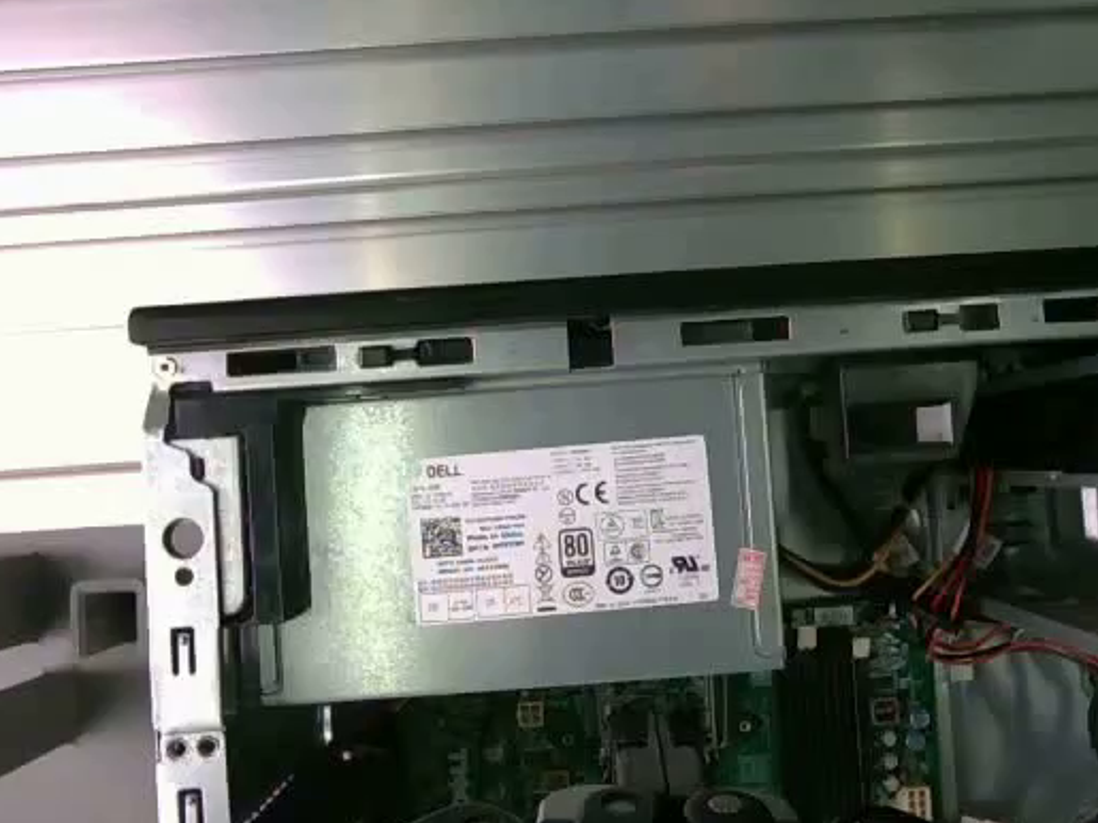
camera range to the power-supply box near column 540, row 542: 21.5 cm.
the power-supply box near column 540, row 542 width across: 7.7 cm.
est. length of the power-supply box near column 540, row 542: 11.8 cm.
